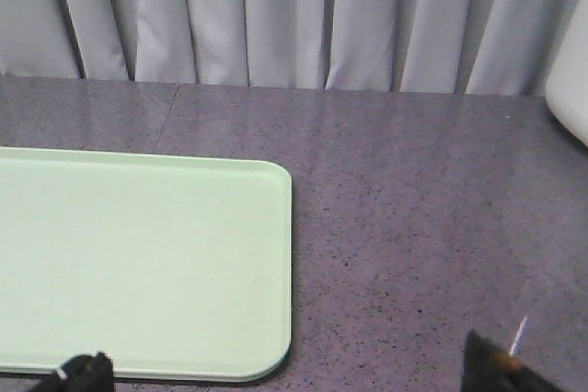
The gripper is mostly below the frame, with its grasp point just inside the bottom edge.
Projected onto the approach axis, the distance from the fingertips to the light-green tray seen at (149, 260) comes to 11.5 in.
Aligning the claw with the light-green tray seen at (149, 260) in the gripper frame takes 4.0 in left and 3.6 in down.
